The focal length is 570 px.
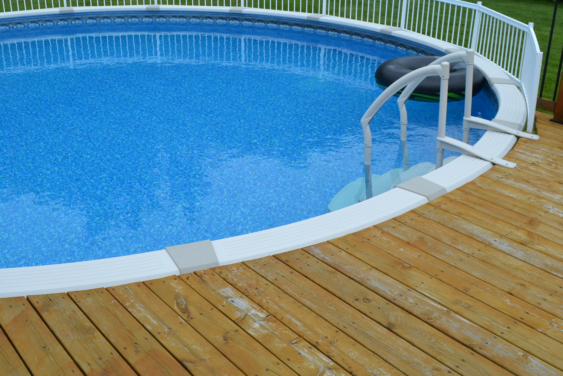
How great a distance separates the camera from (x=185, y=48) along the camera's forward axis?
9.51m

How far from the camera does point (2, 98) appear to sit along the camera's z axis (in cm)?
709

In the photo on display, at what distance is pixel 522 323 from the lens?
241cm

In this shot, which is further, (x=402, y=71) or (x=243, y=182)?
(x=402, y=71)

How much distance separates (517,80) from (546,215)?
118 inches

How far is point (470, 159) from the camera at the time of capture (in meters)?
3.96

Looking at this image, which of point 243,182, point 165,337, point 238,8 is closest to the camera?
point 165,337

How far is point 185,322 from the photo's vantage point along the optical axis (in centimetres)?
239

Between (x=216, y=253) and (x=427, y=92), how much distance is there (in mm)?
4246

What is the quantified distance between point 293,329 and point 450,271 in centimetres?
88

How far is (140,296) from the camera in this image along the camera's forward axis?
2.55m

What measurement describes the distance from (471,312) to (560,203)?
1329 millimetres

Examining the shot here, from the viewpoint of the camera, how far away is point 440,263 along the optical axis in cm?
282

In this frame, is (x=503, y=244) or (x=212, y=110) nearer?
(x=503, y=244)

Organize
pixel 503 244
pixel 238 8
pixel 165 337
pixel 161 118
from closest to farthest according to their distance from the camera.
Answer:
pixel 165 337, pixel 503 244, pixel 161 118, pixel 238 8

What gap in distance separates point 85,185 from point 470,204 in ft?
10.8

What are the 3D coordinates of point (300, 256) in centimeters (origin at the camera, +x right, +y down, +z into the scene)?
(10, 34, 289)

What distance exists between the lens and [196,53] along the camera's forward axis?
30.3 feet

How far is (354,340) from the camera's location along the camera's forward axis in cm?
231

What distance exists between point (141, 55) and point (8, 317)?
24.0 ft

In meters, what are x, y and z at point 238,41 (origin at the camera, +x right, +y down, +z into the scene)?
(-0.78, -2.64, 10.07)

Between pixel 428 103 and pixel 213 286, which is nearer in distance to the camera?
pixel 213 286

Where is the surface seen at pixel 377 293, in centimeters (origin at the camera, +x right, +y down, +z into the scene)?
(43, 48, 259)
